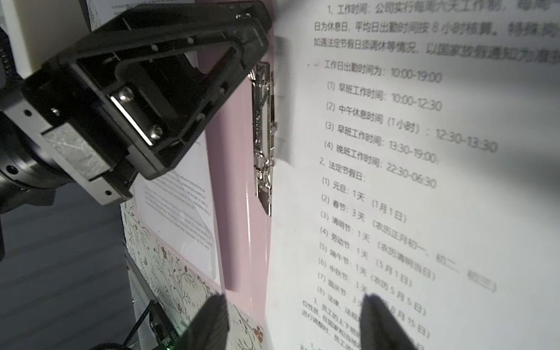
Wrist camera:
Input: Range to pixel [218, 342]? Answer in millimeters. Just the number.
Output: 92
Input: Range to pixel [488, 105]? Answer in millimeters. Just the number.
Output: 102
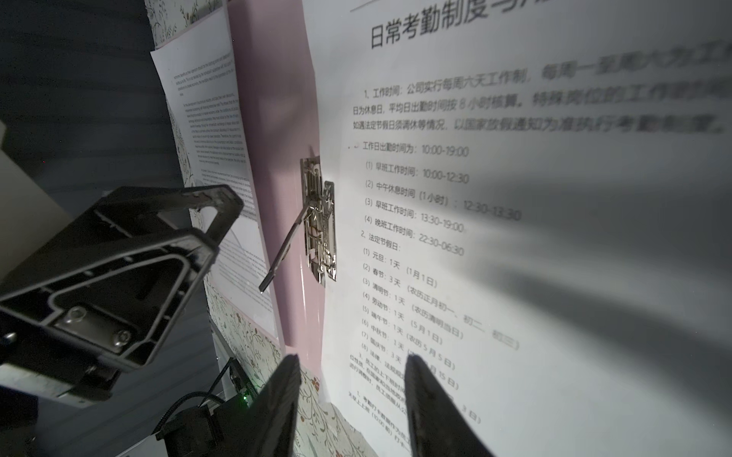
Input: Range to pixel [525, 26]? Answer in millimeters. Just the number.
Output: 81
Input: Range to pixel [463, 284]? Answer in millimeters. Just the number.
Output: 116
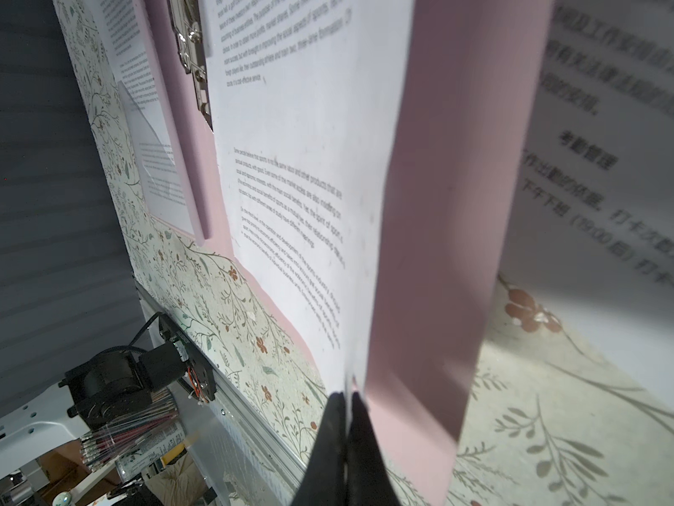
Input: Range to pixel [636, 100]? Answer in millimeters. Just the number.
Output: 73
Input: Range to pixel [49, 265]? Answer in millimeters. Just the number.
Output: 597
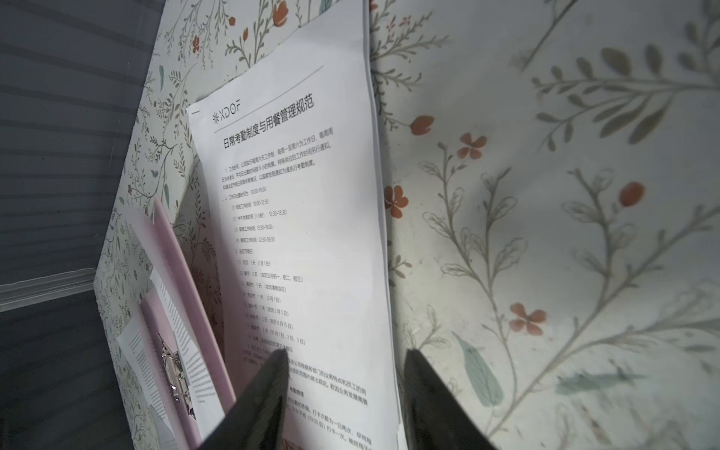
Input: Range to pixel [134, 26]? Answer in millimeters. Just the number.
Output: 321
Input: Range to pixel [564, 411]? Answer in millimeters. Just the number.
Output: 106
